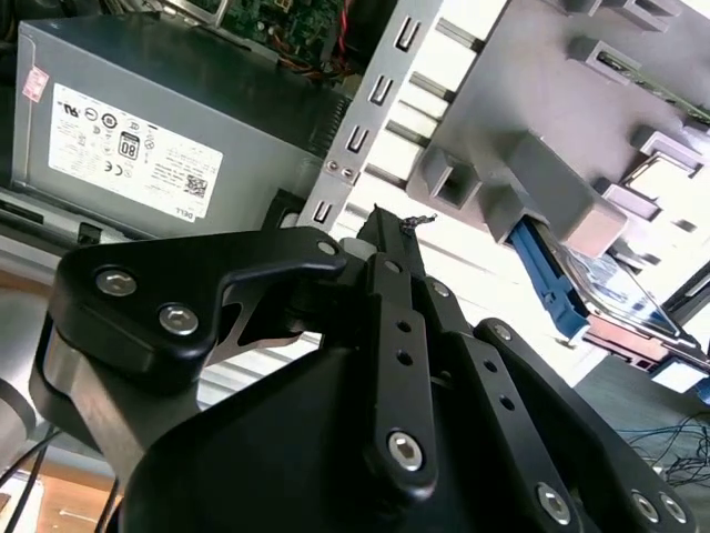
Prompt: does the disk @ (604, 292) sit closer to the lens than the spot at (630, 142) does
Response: yes

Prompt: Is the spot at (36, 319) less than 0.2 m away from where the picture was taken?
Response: no

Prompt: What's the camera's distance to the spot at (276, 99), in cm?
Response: 24.8 cm

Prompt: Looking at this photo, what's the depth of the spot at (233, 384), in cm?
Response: 50.5 cm

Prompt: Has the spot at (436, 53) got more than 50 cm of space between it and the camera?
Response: no

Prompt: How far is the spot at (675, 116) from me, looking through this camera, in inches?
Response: 13.0 in

